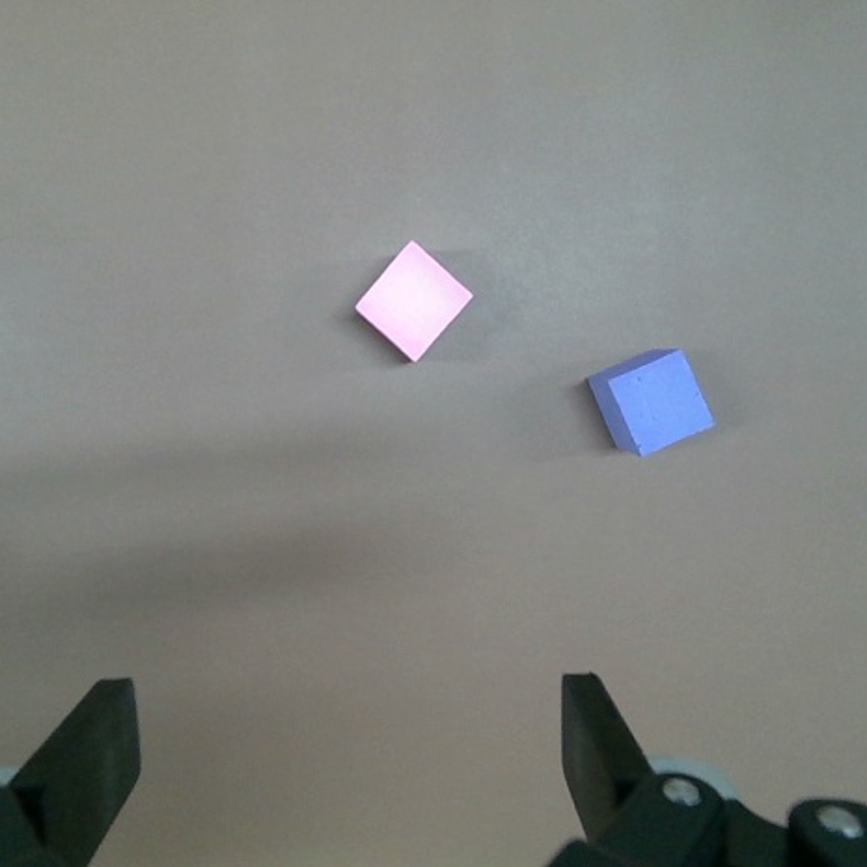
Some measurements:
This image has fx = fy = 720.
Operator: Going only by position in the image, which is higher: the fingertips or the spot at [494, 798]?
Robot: the fingertips
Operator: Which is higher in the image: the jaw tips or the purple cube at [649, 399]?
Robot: the purple cube at [649, 399]
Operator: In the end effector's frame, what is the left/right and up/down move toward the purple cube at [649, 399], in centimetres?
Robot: 19.3 centimetres right / 3.5 centimetres up
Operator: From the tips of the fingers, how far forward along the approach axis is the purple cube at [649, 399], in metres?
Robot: 0.357 metres
